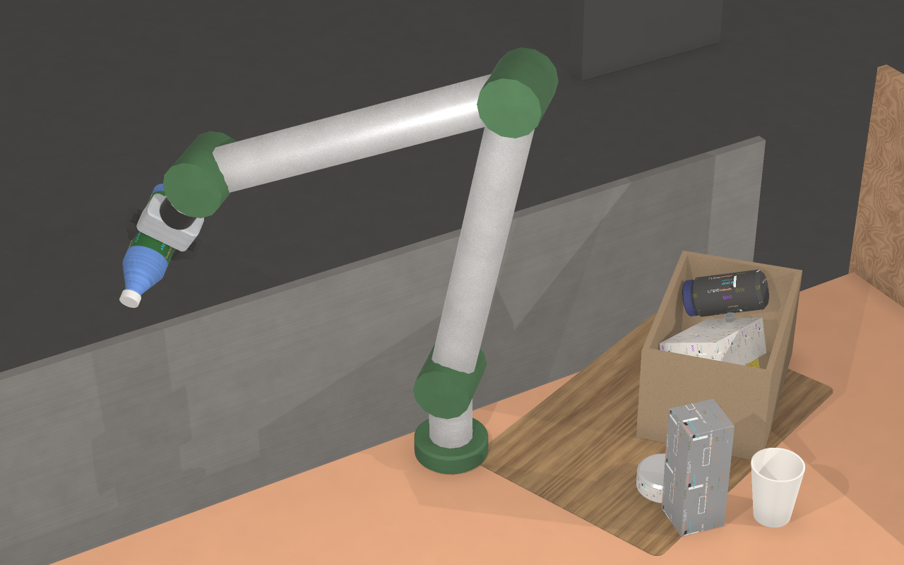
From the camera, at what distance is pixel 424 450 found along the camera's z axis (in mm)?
2614

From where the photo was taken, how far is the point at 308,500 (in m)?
2.573

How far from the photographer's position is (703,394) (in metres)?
2.602

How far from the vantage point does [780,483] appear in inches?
96.37

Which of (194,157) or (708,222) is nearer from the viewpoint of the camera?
(194,157)

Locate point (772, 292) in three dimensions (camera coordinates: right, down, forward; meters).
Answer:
(0.534, 0.017, 2.806)

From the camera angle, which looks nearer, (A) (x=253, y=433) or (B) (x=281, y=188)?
(A) (x=253, y=433)

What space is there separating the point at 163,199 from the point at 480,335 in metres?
0.514

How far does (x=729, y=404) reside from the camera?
8.515 ft

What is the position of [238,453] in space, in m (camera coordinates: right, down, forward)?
(-0.373, 0.299, 2.945)

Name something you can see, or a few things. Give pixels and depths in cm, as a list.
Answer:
- cup (775, 485): 245.2 cm

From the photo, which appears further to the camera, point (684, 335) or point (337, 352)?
point (337, 352)

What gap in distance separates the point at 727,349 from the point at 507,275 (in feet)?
1.767

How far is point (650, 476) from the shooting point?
2.555 meters

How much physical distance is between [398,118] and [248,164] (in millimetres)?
228

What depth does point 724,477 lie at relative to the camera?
245.5 centimetres

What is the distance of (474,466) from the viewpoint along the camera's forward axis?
2.621 metres

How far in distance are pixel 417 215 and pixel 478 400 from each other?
1.691 meters
